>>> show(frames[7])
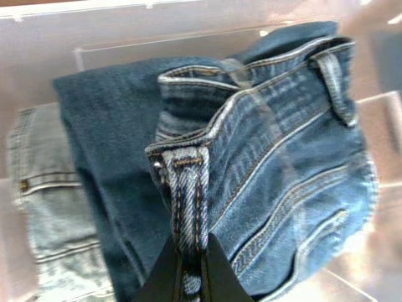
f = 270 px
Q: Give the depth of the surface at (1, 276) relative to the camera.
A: 25 centimeters
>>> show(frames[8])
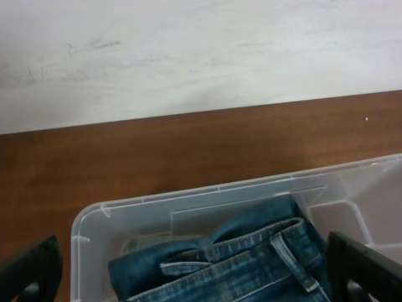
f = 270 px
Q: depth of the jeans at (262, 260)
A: 28 centimeters
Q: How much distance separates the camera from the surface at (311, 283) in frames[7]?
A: 32 centimeters
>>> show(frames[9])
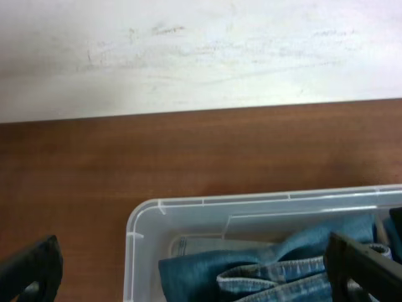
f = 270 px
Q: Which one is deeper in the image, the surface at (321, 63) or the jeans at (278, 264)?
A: the surface at (321, 63)
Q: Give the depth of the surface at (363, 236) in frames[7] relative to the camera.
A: 35 centimeters
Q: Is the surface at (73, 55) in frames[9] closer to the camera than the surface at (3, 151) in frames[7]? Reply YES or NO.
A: NO
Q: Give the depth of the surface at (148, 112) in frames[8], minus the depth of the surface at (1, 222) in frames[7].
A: 22 centimeters
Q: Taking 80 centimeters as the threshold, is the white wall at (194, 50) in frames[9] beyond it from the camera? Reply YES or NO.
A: NO
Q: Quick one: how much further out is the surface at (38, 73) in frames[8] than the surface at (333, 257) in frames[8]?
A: 27 centimeters
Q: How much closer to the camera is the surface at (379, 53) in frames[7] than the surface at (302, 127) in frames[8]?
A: 9 centimeters
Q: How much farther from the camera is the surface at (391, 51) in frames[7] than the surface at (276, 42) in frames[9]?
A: 7 centimeters
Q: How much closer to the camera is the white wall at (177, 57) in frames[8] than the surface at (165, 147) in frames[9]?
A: 7 centimeters
